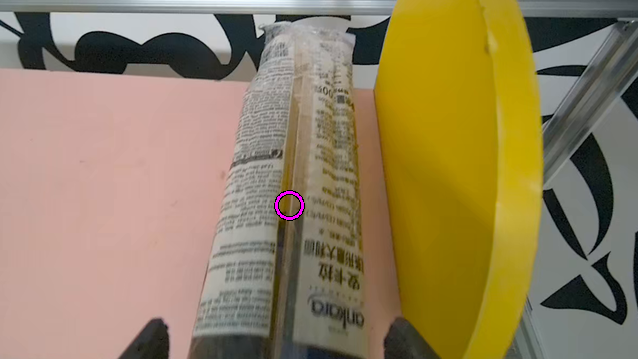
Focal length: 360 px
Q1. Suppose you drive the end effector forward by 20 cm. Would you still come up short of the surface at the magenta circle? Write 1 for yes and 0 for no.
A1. 0

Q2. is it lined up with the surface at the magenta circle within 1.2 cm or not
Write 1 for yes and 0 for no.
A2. 0

